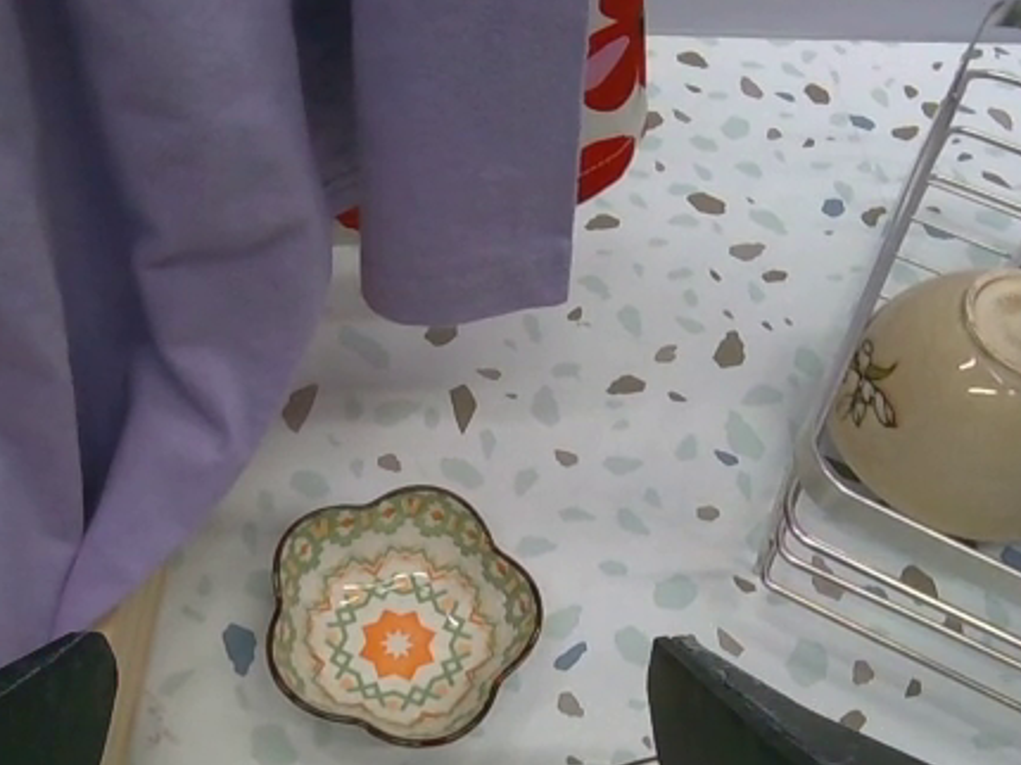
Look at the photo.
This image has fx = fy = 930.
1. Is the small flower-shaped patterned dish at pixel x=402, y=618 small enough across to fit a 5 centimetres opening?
No.
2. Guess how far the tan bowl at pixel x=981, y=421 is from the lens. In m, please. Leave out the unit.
0.340
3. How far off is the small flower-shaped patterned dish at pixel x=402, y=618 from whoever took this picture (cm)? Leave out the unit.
36.5
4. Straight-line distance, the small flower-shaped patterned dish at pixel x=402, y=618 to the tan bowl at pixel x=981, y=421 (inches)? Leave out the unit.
9.0
